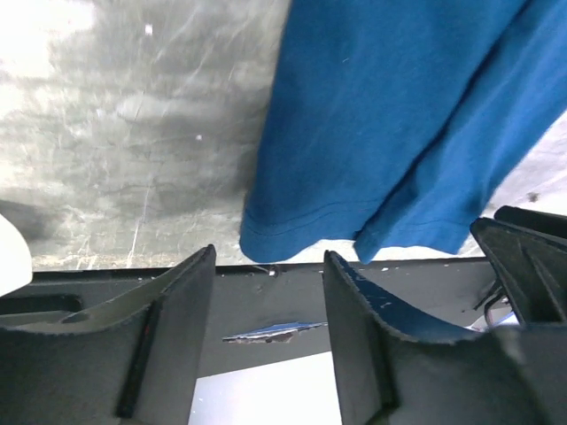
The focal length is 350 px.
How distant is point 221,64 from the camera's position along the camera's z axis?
0.129 meters

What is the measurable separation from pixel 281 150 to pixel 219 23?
5.9 centimetres

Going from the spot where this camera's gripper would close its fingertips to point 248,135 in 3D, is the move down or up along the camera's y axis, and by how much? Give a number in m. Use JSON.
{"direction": "up", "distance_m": 0.053}

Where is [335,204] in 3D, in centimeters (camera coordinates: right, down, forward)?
(3.0, -0.6, 19.9)

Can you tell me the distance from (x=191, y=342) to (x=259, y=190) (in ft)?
0.262

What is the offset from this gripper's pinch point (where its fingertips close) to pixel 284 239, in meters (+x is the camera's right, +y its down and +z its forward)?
(0.007, -0.004, 0.042)

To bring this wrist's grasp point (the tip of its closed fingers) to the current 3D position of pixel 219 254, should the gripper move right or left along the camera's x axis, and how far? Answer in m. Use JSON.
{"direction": "left", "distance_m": 0.030}

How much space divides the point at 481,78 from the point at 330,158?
80mm

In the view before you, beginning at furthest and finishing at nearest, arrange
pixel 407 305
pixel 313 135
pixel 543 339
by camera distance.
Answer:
pixel 313 135 → pixel 407 305 → pixel 543 339

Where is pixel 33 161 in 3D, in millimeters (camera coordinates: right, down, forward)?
(-93, -20, 128)

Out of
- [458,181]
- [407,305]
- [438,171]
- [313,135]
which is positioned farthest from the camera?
[458,181]

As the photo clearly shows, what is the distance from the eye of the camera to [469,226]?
0.855 feet

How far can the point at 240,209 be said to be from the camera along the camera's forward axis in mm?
182

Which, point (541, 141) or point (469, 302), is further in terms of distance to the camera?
point (469, 302)

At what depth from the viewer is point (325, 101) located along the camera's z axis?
15.2 cm

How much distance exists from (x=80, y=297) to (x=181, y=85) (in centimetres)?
12.4

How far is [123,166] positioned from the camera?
14.3 cm

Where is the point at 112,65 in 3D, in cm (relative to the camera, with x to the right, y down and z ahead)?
(-5.8, -5.1, 11.7)

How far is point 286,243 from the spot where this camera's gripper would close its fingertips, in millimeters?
45

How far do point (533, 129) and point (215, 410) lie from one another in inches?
14.17

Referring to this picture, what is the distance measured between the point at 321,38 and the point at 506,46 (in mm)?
90

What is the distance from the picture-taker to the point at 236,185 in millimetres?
170

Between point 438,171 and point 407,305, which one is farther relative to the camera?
point 438,171

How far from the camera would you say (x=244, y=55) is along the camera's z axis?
0.131m

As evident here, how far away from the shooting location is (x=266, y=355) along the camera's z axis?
11.59 inches

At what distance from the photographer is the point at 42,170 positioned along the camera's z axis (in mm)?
131

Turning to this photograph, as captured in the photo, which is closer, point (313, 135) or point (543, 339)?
point (543, 339)
